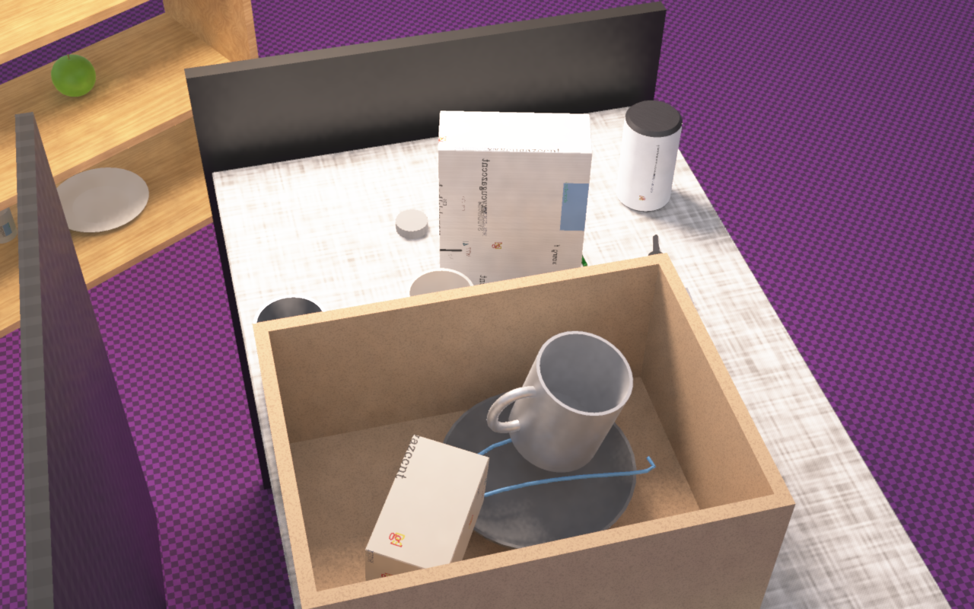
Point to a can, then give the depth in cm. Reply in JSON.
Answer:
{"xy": [648, 155], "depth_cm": 143.3}

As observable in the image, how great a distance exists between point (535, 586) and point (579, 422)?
16.3cm

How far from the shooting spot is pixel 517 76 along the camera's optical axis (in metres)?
1.580

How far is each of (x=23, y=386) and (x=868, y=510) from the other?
0.806 m

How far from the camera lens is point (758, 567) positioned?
3.508 ft

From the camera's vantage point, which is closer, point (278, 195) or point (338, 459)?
point (338, 459)

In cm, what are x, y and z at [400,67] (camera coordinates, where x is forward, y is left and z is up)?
(152.2, 10.5, 28.9)

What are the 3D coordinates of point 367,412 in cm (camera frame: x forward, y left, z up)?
(124.5, 11.9, -10.8)

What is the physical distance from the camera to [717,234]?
1476 mm

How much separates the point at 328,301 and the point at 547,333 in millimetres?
287

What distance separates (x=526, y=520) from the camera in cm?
118.6

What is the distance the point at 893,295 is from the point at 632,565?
153.2 centimetres

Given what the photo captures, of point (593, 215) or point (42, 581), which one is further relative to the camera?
point (593, 215)

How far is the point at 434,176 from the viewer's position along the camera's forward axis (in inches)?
60.61

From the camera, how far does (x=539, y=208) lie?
4.222ft

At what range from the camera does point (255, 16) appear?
2.987m

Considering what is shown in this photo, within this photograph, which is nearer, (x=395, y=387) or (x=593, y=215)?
(x=395, y=387)

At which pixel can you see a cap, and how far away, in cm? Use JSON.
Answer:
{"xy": [412, 224], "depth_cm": 146.0}

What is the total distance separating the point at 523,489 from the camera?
3.969ft
